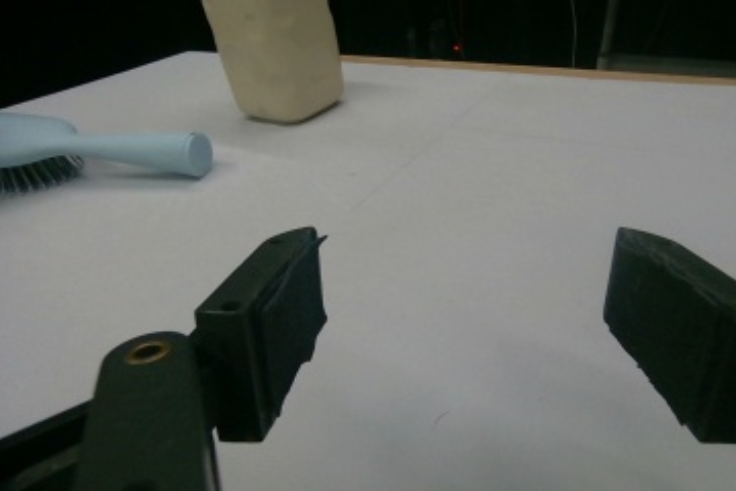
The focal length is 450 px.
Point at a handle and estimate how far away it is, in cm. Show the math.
Position in the image: (174, 152)
Opposite edges: (82, 155), (211, 155)
Size in pixels = 211 - 82 = 129 px
Actual size ~ 9.1 cm
Depth = focal length * actual size / size in pixels = 450 * 9.1 / 129 = 31.7 cm
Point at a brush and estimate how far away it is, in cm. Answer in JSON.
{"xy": [41, 148], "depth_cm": 30.3}
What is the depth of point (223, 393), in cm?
7.2
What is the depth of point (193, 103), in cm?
45.9
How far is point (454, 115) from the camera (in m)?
0.373
